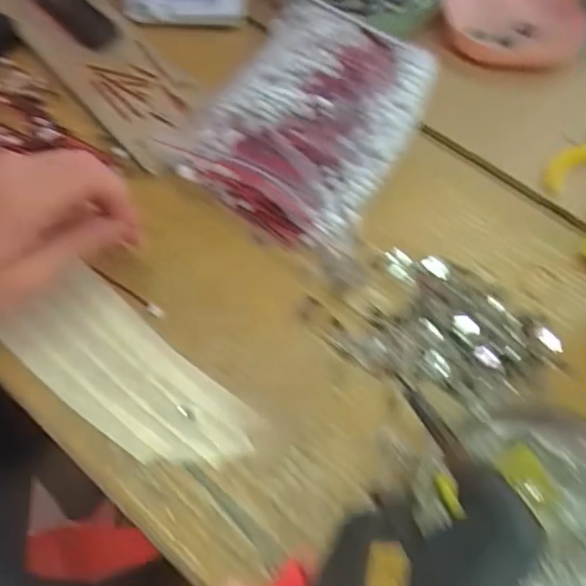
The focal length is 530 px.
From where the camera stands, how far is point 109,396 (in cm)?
32.0

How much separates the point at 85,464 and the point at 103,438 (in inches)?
0.64

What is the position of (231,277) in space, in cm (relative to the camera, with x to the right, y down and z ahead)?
(-4.3, -1.1, 36.7)

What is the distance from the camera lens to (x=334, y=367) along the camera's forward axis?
1.126 ft

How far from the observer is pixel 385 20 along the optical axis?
48.0 cm

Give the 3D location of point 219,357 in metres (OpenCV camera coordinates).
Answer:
(-0.047, 0.041, 0.341)

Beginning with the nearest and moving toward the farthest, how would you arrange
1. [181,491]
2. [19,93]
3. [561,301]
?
[181,491] → [561,301] → [19,93]

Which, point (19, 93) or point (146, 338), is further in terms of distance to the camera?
point (19, 93)

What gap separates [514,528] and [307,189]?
263mm

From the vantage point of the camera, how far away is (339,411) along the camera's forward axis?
327mm

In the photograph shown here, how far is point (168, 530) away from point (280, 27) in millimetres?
417

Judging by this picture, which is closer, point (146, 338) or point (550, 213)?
point (146, 338)

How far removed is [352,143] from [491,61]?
22.8 cm

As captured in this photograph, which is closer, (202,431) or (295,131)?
(202,431)

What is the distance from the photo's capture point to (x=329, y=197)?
1.250 ft

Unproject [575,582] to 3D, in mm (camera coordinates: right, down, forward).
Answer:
(148, 152, 281)

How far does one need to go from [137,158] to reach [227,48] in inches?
7.52

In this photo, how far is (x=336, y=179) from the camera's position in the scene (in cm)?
38.0

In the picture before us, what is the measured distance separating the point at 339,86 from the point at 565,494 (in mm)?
312

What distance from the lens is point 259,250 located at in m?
0.379

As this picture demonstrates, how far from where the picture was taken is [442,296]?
0.362 m

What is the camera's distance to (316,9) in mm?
468

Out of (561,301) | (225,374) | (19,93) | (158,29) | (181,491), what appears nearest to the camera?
(181,491)
